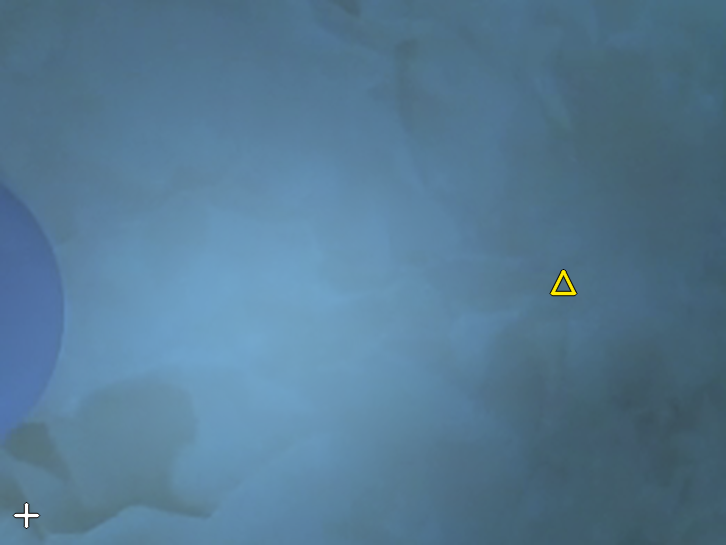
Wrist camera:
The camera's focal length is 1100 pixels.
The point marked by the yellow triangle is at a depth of 28.0 cm.
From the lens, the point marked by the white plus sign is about 18.7 cm away.
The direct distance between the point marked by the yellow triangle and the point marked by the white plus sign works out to 14.7 cm.
